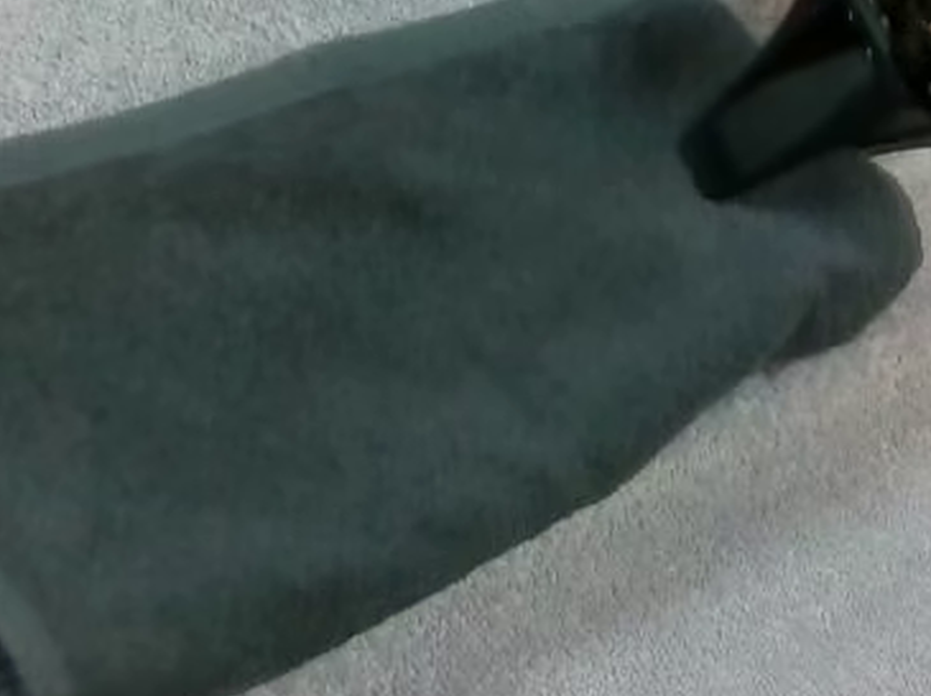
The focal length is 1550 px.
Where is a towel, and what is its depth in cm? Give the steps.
Pixel: (325, 365)
Opposite edges: (240, 76), (483, 562)
Apparent size = √((483 - 240)² + (562 - 76)²) = 543 px
Physical size ≈ 14.0 cm
Distance from the camera = focal length × physical size / apparent size = 1550 × 14.0 / 543 = 40.0 cm
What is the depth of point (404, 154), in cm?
41.7
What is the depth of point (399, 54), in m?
0.427
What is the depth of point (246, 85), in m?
0.402
